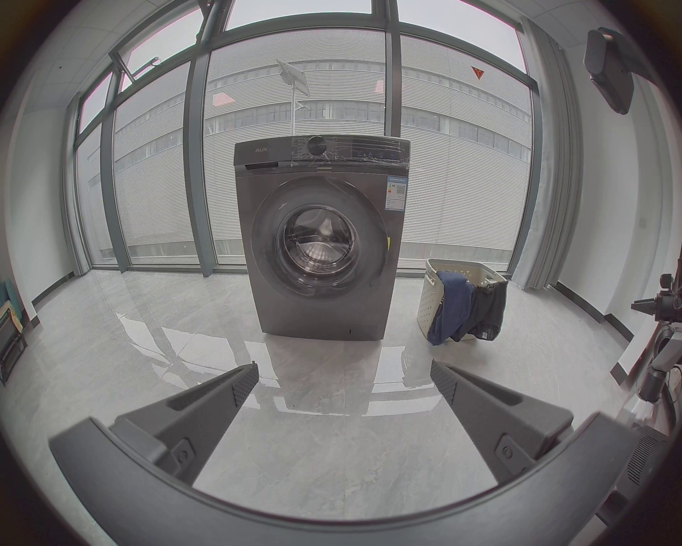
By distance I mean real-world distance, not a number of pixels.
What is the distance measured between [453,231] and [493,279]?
743mm

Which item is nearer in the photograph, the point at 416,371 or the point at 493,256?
the point at 416,371

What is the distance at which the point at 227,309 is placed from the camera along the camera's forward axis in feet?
3.370

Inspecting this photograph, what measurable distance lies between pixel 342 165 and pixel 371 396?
79.4 centimetres

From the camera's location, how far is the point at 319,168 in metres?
0.528

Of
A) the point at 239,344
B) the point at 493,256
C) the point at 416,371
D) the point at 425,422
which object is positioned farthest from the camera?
the point at 493,256

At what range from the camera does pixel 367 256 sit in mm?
662

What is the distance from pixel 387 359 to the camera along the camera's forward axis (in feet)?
2.468

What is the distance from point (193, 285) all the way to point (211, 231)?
0.485 meters

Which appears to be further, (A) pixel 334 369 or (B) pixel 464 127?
(B) pixel 464 127

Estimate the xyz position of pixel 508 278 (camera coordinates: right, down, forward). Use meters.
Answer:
(1.740, 0.061, 1.503)

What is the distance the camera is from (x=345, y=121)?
104.8 cm

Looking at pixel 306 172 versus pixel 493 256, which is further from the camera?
pixel 493 256

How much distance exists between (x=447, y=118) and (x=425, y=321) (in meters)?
1.465

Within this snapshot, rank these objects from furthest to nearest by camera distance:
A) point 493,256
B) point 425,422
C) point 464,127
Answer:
point 493,256, point 464,127, point 425,422

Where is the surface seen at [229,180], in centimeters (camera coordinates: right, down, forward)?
(-86.5, -72.3, 121.2)

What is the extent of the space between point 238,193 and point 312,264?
0.375m

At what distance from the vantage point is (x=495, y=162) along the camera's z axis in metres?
1.133

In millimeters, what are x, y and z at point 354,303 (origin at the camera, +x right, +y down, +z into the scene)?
(56, 125, 746)

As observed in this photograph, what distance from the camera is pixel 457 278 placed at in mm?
663

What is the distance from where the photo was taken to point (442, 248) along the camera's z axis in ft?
4.831

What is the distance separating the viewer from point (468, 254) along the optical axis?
4.899 feet

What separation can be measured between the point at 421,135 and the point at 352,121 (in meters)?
0.515
